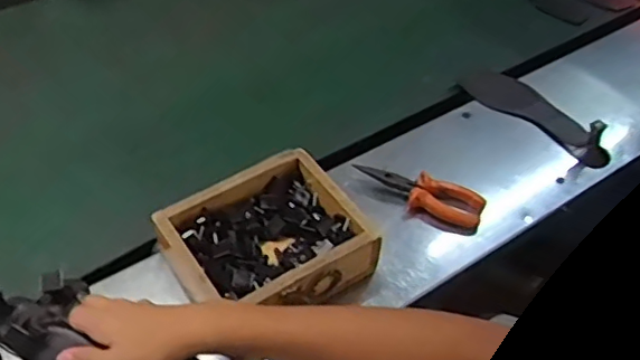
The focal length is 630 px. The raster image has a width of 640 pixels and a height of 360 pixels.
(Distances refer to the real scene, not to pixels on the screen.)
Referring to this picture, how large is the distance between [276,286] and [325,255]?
0.057 meters

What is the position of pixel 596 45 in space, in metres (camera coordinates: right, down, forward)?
(0.435, -0.212, 0.995)

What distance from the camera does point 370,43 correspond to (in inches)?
44.62

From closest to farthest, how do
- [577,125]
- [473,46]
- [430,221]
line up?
[430,221], [577,125], [473,46]

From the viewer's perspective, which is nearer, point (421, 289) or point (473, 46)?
point (421, 289)

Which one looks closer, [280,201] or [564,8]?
[280,201]

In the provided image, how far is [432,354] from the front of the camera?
0.485 metres

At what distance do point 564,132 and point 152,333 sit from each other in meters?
0.590

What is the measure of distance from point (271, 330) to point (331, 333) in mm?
49

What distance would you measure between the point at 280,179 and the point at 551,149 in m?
0.386

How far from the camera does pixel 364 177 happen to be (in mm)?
750

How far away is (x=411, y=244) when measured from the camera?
0.700 meters

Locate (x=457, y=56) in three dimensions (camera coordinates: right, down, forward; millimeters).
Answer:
(238, -215, 1102)

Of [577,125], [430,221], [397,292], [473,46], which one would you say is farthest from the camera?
[473,46]

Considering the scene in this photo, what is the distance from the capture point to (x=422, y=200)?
71.8 centimetres

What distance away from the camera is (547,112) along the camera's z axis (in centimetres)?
86.7

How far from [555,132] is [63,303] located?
2.079 ft

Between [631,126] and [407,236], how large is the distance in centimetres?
41.1

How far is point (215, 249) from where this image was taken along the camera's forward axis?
0.639 meters

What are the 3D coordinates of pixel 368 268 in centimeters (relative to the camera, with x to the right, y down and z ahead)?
(4.9, 9.0, 64.3)

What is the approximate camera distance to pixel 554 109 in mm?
881

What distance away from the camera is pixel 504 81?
2.952ft

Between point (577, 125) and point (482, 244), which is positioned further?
point (577, 125)
